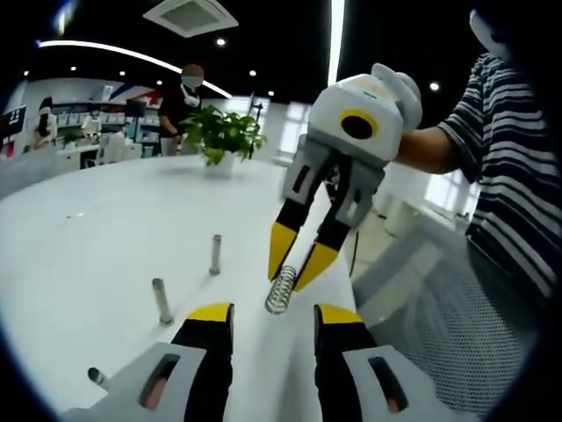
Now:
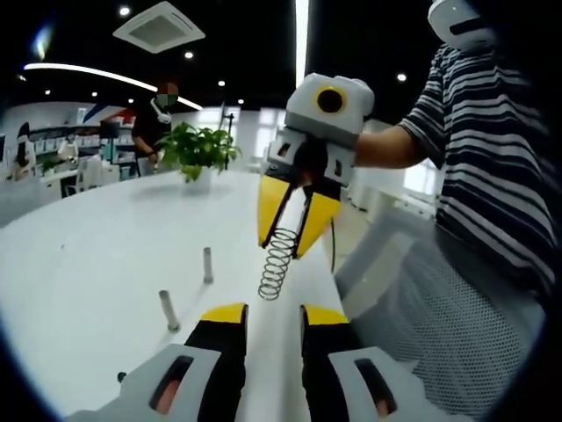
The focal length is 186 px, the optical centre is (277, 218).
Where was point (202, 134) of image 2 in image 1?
[228, 118]
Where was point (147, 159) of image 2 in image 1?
[170, 140]
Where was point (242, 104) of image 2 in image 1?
[272, 96]
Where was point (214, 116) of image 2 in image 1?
[243, 105]
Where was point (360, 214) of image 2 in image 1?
[379, 221]
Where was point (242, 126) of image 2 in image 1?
[270, 117]
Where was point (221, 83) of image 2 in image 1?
[252, 72]
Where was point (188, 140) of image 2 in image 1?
[213, 122]
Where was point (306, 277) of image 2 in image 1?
[322, 280]
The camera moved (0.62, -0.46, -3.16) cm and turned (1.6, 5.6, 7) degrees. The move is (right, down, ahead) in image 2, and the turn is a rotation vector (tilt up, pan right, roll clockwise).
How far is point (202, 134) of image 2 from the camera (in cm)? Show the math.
In image 1: (228, 118)
Lens distortion: too large to triangulate
Estimated depth: about 73.4 cm
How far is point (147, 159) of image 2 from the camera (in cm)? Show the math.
In image 1: (170, 140)
Lens distortion: too large to triangulate
Estimated depth: about 112.1 cm
